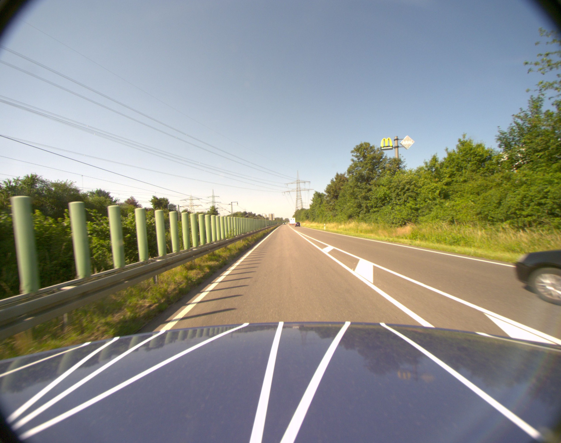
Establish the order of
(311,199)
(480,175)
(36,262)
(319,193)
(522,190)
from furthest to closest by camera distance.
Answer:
1. (311,199)
2. (319,193)
3. (480,175)
4. (522,190)
5. (36,262)

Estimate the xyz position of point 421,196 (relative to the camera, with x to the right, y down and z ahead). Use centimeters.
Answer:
(1167, -224, 1650)

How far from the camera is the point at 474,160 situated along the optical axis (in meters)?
13.9

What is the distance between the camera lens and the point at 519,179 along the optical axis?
9.32 m

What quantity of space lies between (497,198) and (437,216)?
4673 millimetres

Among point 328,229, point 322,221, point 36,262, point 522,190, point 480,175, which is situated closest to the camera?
point 36,262

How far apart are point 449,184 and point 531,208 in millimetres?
6994

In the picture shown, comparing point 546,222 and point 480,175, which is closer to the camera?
point 546,222

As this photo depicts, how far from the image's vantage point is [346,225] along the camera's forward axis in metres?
31.5

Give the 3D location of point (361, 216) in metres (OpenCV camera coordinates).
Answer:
(10.29, -0.98, 25.53)

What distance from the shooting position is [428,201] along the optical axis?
15.5 meters

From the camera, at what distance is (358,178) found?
2450cm

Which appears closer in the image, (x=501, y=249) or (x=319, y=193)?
(x=501, y=249)

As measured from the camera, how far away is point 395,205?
1884 cm

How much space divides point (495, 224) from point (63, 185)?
51035 millimetres

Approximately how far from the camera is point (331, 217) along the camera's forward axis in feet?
145

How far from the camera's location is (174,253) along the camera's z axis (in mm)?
5738

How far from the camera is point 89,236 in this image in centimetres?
738

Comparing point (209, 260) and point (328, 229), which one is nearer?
point (209, 260)

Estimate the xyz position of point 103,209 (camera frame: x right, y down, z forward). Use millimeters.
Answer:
(-36866, -2871, 40889)

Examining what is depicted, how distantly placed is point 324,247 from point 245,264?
5.86 meters

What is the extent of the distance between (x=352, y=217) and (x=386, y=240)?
16.8 metres

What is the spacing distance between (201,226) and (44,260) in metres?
4.01
